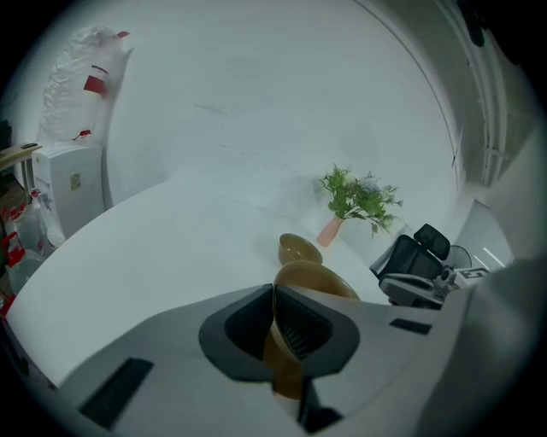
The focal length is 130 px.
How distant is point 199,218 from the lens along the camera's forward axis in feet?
1.051

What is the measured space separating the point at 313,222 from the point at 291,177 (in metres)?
0.257

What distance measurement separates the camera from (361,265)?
505 mm

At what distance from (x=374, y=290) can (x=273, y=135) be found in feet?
2.228

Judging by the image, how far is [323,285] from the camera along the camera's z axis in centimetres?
14.4

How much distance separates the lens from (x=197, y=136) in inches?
15.10

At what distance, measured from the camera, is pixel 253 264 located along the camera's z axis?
270mm

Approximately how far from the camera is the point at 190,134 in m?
0.375

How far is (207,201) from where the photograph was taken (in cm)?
41.4

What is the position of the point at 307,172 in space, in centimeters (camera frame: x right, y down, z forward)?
(14.4, -20.0, 51.4)

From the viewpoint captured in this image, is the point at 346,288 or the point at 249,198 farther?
the point at 249,198

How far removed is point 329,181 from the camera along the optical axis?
458mm

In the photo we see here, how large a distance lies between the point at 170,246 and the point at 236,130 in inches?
16.81

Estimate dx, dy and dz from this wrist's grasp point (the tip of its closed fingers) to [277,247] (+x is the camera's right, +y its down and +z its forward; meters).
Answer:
(0.004, 0.024, 0.252)

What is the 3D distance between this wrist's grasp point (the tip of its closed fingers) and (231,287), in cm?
13.6

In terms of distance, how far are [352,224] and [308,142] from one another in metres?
0.526

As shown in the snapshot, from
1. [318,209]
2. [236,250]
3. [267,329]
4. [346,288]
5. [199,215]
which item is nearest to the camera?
[267,329]

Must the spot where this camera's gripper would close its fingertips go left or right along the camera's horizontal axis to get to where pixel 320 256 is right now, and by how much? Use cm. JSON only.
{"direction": "right", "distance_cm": 11.3}

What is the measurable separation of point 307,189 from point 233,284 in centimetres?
47.8

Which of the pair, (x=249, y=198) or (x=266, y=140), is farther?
(x=249, y=198)

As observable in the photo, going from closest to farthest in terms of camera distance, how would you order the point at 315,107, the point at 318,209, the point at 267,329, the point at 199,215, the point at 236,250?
the point at 267,329 → the point at 236,250 → the point at 199,215 → the point at 315,107 → the point at 318,209

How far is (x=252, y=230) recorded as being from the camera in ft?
1.268

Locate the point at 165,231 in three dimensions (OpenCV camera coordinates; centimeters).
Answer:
(-23.1, 2.5, 22.9)

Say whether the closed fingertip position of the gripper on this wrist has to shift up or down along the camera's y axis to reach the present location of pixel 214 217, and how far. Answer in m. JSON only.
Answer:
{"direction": "up", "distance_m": 0.062}

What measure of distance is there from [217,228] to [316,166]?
453 millimetres

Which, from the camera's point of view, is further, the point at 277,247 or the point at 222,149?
the point at 222,149

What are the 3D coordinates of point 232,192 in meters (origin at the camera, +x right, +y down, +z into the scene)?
(-0.168, -0.114, 0.509)
